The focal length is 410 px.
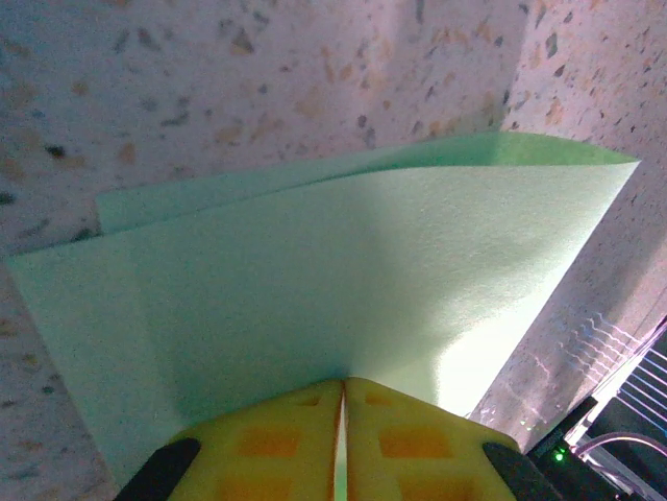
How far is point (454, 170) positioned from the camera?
70 millimetres

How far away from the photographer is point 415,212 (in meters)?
0.07

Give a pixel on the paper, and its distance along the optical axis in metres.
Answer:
[344,262], 0.067 metres

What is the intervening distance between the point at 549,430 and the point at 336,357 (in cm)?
41.2

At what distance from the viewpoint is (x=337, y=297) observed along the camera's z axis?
0.233 ft

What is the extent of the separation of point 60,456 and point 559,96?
0.11m

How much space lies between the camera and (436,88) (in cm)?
6.1

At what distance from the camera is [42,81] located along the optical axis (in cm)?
3.4

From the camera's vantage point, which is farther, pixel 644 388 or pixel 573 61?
pixel 644 388

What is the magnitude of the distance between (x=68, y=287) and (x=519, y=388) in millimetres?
220

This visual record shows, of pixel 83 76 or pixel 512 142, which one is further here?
pixel 512 142

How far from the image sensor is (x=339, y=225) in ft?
0.20

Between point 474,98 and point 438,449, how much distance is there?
5.7 centimetres

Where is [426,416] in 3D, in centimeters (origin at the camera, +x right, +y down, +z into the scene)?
(1.6, 2.9, 7.1)

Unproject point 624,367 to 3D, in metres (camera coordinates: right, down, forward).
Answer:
(0.382, 0.154, 0.526)

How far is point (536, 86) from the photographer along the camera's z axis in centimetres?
7.7

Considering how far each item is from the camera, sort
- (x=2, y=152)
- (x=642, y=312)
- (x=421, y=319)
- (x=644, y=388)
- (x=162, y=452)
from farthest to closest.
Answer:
(x=644, y=388), (x=642, y=312), (x=421, y=319), (x=162, y=452), (x=2, y=152)

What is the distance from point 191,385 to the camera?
6.2 centimetres
